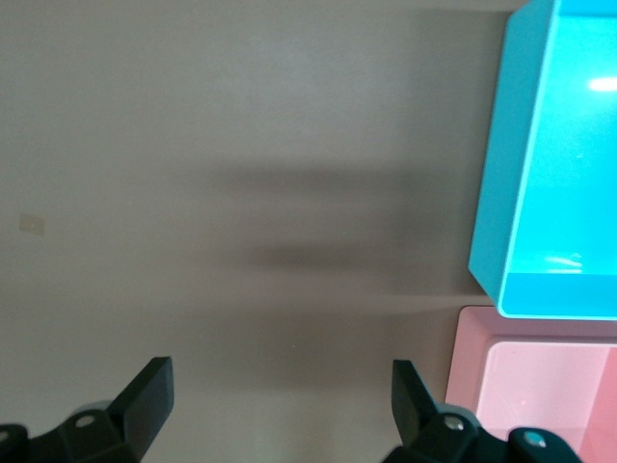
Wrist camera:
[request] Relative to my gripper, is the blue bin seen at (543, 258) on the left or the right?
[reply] right
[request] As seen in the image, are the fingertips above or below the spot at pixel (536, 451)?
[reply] above
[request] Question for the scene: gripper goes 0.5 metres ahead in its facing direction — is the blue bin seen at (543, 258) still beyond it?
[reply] no
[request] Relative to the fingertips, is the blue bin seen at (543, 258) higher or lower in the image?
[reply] higher
